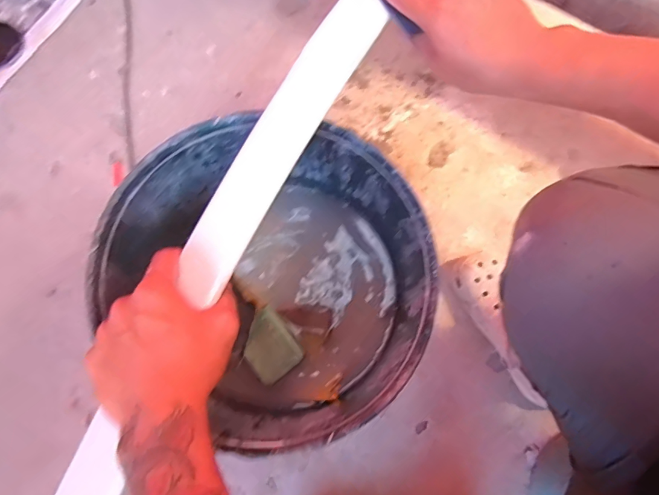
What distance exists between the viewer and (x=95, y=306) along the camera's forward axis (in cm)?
39.0

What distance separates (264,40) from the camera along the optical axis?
77.9cm

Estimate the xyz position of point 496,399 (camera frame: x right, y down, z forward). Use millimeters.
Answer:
(249, 227, 661)

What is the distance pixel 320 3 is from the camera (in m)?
0.79

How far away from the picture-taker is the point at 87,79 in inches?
30.53

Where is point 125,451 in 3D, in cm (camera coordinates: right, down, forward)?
(-12.1, 12.1, 26.2)

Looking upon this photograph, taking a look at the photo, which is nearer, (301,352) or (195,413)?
(195,413)

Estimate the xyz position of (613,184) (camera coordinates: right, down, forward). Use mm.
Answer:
(188, -42, 296)

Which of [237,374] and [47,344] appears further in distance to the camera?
[47,344]

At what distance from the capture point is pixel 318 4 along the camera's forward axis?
0.79m

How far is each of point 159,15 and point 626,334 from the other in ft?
2.80

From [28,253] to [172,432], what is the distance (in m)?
0.61

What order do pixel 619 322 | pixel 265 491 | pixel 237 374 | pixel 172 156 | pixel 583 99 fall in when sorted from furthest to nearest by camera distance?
pixel 265 491 → pixel 237 374 → pixel 172 156 → pixel 583 99 → pixel 619 322

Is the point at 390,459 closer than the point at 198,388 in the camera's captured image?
No

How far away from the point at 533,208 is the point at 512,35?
130 mm

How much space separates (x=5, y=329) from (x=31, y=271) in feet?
0.31

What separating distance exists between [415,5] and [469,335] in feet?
1.57

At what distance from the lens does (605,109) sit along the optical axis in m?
0.33

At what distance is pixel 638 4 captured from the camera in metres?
0.54

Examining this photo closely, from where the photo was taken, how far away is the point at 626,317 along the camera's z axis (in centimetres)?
27.0

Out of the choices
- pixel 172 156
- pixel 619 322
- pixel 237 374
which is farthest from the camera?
pixel 237 374

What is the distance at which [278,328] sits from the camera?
524 mm

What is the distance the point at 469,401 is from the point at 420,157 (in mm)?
395
